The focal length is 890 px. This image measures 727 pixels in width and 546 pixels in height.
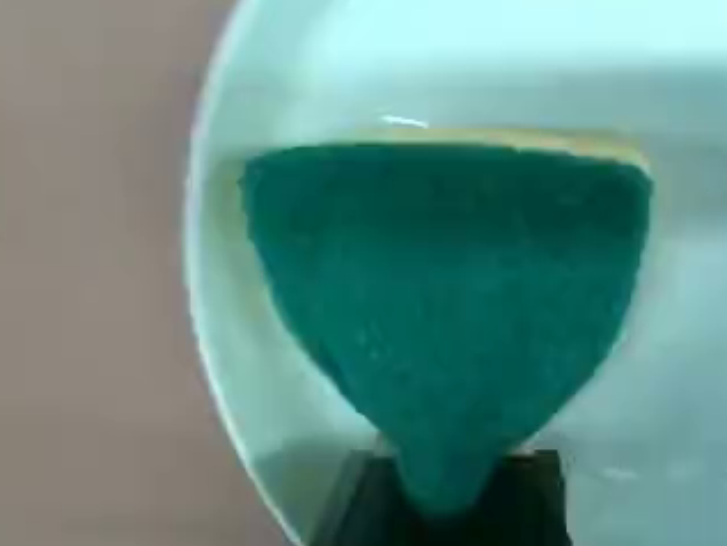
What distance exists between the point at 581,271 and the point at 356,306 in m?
0.033

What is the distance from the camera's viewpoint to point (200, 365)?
201mm

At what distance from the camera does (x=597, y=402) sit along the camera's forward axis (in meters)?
0.169

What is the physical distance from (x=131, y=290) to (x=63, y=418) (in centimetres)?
3.8

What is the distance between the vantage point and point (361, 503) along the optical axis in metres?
0.128

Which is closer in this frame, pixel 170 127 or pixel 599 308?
pixel 599 308

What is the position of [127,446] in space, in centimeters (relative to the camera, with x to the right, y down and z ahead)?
(-5.2, 3.9, 21.4)

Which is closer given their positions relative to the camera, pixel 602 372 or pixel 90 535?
pixel 602 372

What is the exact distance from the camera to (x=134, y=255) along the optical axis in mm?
199

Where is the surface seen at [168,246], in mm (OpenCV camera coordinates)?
(-40, -6, 195)

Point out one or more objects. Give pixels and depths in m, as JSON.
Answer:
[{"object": "sponge", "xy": [452, 287], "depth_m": 0.129}]

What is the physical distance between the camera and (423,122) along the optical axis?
0.539 feet

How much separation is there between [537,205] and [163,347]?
10.4 cm

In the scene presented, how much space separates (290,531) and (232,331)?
4.1 cm

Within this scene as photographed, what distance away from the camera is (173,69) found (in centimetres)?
18.3

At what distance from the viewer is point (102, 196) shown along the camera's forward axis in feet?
0.646

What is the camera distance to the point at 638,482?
170 millimetres
